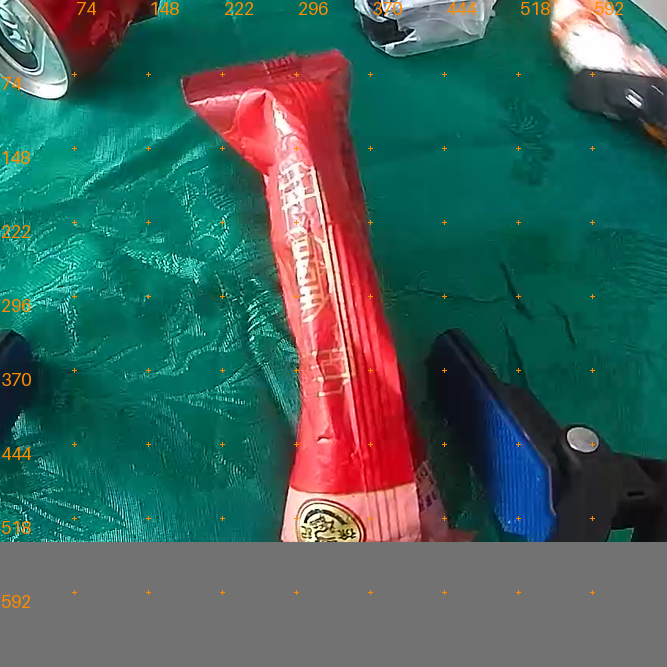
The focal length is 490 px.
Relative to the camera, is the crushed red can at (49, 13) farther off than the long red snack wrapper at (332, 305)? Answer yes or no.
Yes.

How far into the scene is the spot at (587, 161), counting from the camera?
17.2 cm.

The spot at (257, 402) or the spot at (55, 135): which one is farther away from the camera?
The spot at (55, 135).

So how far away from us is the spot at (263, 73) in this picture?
10.5 cm.

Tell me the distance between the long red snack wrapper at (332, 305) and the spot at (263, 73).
5.8 cm.

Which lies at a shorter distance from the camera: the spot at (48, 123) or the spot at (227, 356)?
The spot at (227, 356).

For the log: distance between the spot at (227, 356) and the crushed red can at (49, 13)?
10.8 cm.

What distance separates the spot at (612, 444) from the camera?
11.8 cm.

